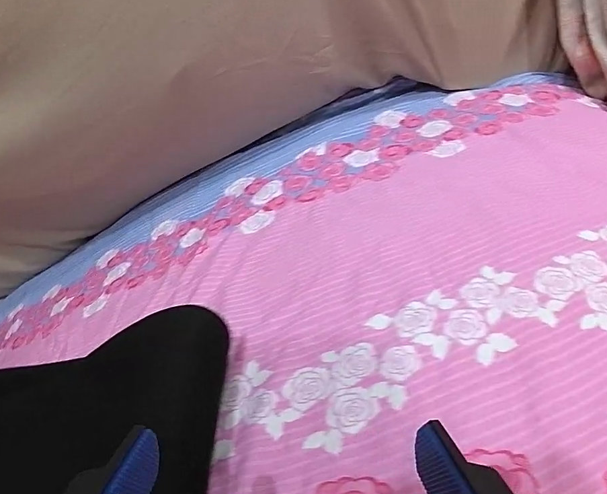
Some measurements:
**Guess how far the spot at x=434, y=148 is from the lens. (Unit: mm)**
Roughly 372 millimeters from the viewpoint.

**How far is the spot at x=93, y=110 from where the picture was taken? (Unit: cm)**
I'd estimate 39.2 centimeters.

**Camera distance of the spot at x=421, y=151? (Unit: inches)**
Looks like 14.7 inches.

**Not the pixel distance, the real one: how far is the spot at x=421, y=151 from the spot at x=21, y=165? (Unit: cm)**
The distance is about 42.8 centimeters.

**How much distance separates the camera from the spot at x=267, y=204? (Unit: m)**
Roughly 0.404 meters.

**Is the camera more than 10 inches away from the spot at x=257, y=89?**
Yes

